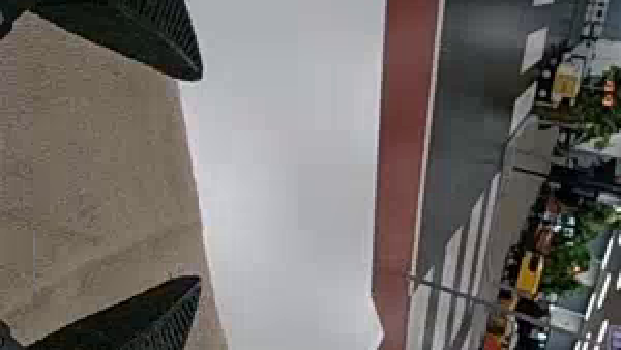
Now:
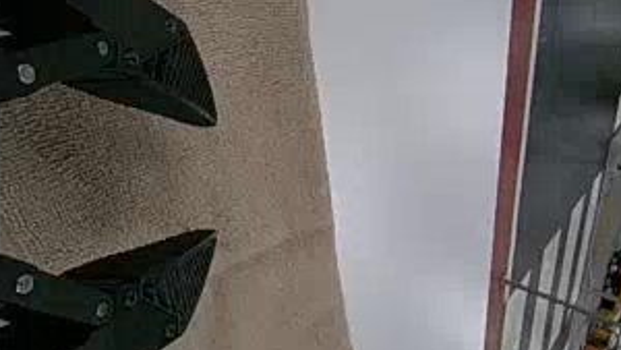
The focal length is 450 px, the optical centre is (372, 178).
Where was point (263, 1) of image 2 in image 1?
hidden
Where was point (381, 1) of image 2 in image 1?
[248, 23]
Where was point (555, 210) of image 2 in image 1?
[457, 209]
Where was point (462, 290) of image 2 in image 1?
[342, 282]
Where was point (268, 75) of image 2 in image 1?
[131, 91]
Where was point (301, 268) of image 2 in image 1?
[168, 260]
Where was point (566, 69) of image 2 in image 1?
[466, 76]
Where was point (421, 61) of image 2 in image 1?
[290, 76]
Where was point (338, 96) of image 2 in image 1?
[206, 107]
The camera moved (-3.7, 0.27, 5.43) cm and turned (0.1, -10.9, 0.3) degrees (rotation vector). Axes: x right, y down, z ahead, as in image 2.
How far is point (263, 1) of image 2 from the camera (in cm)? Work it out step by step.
In image 1: hidden, so can't triangulate
Depth by eye ~ 22.4 cm
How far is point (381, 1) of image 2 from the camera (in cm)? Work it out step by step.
In image 1: (248, 23)
Lens distortion: small
Corrected for the turn = (248, 23) rotated by (-0.1, 10.9, -0.3) degrees = (336, 29)
Disparity in x = 336 - 381 = -45 px
Pixels from centre = 336 - 372 = -36 px
Depth = (focal length * move right - pixels from centre * move ahead) / disparity = (450 * (-3.7) - (-36) * 5.43) / (-45) = (-1665 - (-195.48)) / (-45) = -1469.52 / (-45) = 32.7 cm
